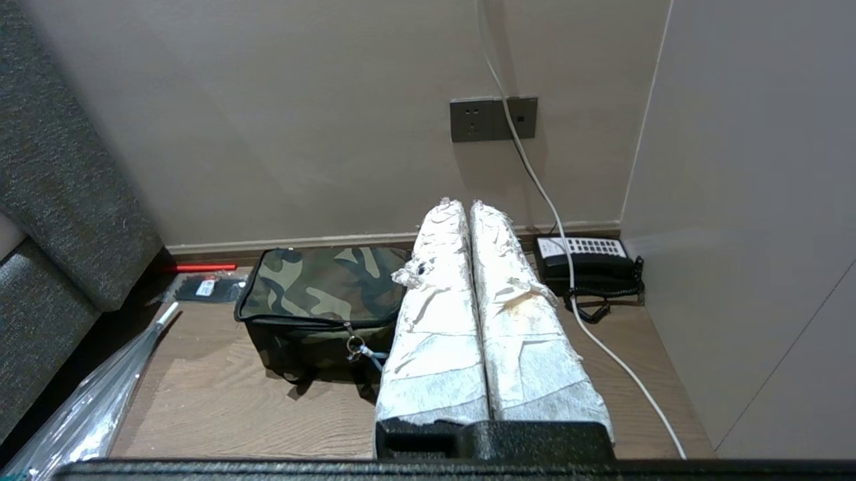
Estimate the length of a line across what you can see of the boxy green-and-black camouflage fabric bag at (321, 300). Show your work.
Real size ≈ 23.5 cm
Edge pixels: (321, 248), (321, 368)
Size in pixels = 368 - 248 = 120 px
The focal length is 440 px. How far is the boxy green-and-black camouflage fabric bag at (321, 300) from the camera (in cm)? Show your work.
Depth = focal length · real size / size in pixels = 440 · 23.5 / 120 = 86.2 cm
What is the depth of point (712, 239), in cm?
67.1
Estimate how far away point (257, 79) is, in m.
0.825
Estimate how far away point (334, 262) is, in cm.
85.9
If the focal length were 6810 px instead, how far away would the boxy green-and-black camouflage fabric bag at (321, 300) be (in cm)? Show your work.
Depth = focal length · real size / size in pixels = 6810 · 23.5 / 120 = 1333.6 cm
